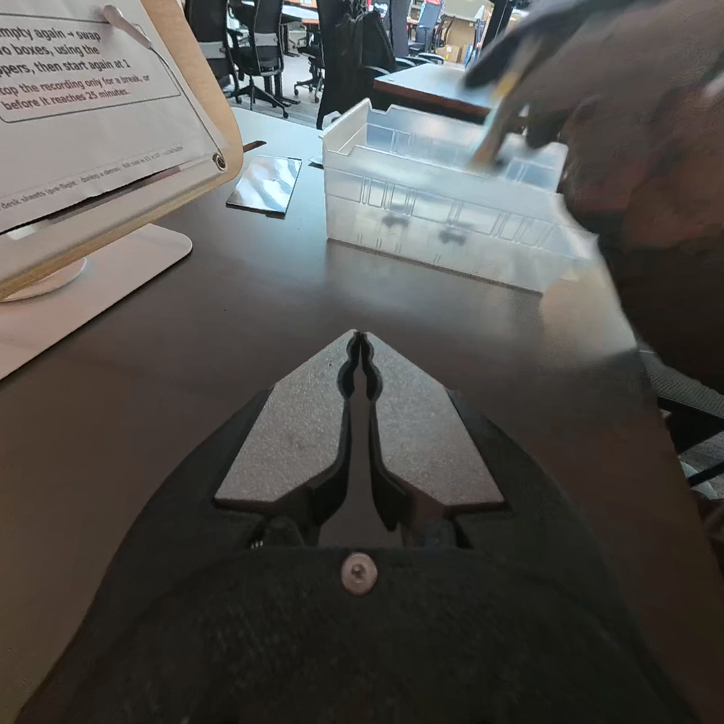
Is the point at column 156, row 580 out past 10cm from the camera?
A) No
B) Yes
A) No
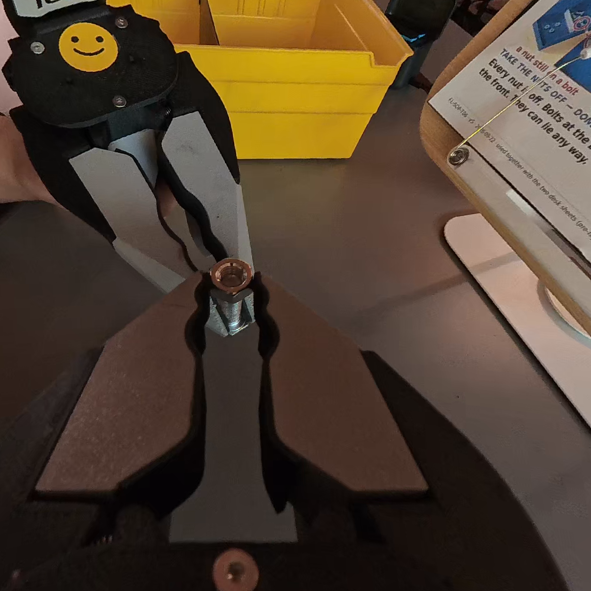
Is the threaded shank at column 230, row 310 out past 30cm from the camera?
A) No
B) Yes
A) No
